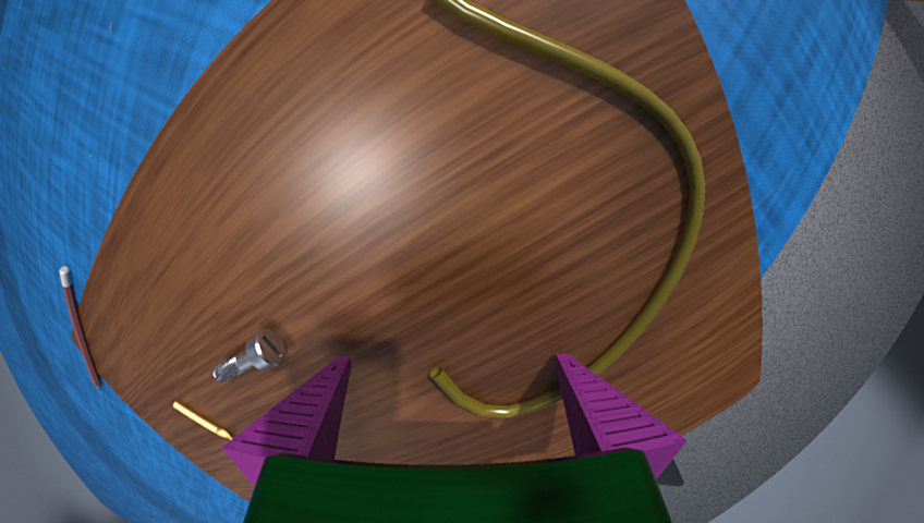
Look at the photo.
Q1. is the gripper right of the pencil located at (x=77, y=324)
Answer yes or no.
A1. yes

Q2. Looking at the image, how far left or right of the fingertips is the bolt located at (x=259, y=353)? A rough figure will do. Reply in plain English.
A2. About 70mm left, I think.

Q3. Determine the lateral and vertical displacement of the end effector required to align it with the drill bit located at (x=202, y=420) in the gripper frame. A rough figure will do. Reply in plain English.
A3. That's 148mm left and 61mm down.

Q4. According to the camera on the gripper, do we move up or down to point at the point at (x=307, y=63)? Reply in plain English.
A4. It has to go up to point at the point at (x=307, y=63).

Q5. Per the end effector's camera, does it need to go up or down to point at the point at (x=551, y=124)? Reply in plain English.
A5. Up, in the camera frame.

